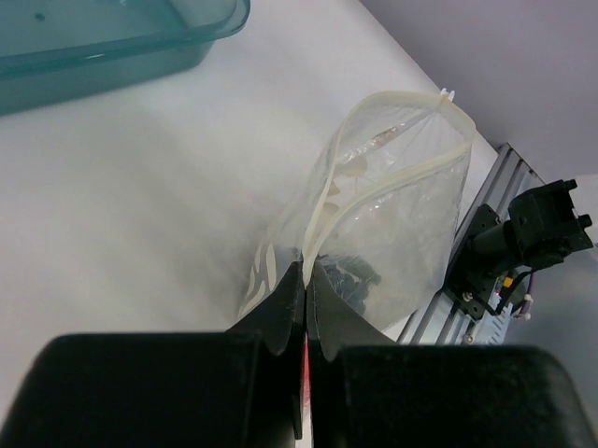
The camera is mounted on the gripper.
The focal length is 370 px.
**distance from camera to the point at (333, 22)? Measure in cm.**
59.9

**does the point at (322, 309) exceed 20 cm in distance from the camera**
nope

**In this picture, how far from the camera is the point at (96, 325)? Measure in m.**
0.278

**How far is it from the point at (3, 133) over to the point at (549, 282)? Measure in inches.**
28.8

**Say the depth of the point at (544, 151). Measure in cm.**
68.1

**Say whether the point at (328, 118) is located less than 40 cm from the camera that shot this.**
nope

